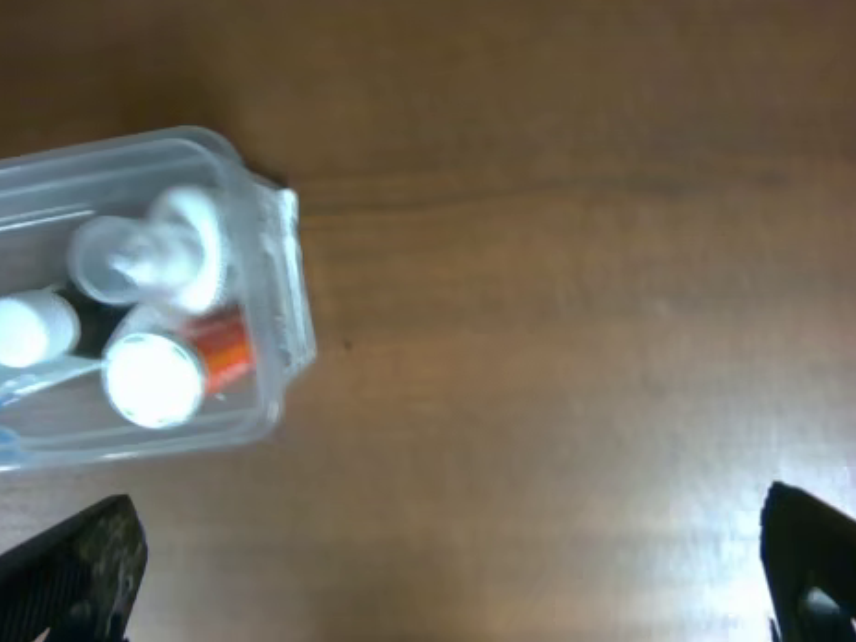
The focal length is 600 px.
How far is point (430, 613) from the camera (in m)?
0.358
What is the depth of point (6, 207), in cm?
34.6
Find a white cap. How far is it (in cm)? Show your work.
Pixel: (30, 327)
Opposite edges: (20, 294), (39, 361)
Apparent size = √((39 − 20)² + (361 − 294)²) = 70 px
Physical size ≈ 2.8 cm
Depth = focal length × physical size ÷ apparent size = 600 × 2.8 ÷ 70 = 24.0 cm
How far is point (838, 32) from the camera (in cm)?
30.2
